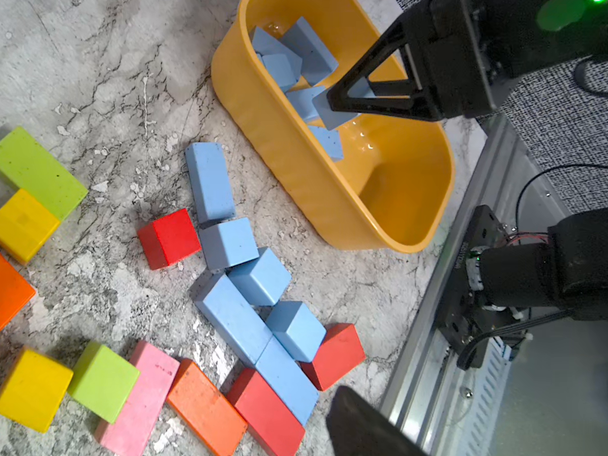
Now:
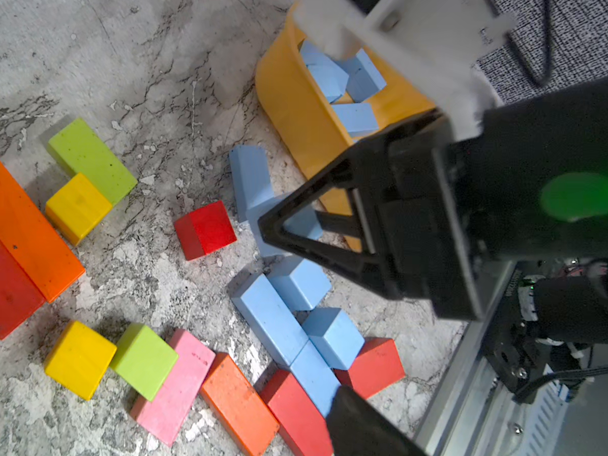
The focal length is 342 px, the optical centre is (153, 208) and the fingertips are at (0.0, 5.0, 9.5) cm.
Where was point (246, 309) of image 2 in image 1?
[209, 312]
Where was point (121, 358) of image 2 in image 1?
[79, 381]
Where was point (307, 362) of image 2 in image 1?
[272, 358]
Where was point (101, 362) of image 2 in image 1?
[57, 389]
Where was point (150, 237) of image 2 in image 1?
[106, 248]
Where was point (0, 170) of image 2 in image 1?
out of view
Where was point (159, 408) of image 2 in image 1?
[123, 427]
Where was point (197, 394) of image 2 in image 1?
[163, 405]
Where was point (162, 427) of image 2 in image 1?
[128, 445]
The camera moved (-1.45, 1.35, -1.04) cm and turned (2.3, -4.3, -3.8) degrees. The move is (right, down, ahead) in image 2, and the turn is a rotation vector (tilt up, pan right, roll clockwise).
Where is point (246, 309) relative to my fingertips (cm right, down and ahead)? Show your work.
Match in image 1: (209, 312)
Lens distortion: small
Without the rotation = (209, 312) rotated by (-2.3, 4.3, 3.8) degrees = (229, 333)
Shift in y = 333 − 309 = 24 px
Pixels from centre = 333 − 208 = 125 px
Depth = (focal length × move down − pixels from centre × move ahead) ÷ shift = (342 × 1.35 − 125 × (-1.04)) ÷ 24 = (461.7 − (-130)) ÷ 24 = 591.7 ÷ 24 = 24.7 cm
Right of the camera ≈ 6.7 cm
Down from the camera ≈ 6.8 cm
From the fingertips = (right, down, depth) − fingertips = (6.7, 6.8, 24.7) − (0.0, 5.0, 9.5) = (6.7, 1.8, 15.2) cm
Between the fingers? no
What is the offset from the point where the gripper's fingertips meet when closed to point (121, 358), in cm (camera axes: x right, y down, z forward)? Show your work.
Match in image 1: (79, 381)
Lens distortion: small
Without the rotation = (79, 381) rotated by (-2.3, 4.3, 3.8) degrees = (92, 391)
Shift in y = 391 − 358 = 33 px
Pixels from centre = 391 − 208 = 183 px
Depth = (focal length × move down − pixels from centre × move ahead) ÷ shift = (342 × 1.35 − 183 × (-1.04)) ÷ 33 = (461.7 − (-190.32)) ÷ 33 = 652.02 ÷ 33 = 19.8 cm
Right of the camera ≈ -1.9 cm
Down from the camera ≈ 8.1 cm
From the fingertips = (right, down, depth) − fingertips = (-1.9, 8.1, 19.8) − (0.0, 5.0, 9.5) = (-1.9, 3.1, 10.3) cm
Between the fingers? no
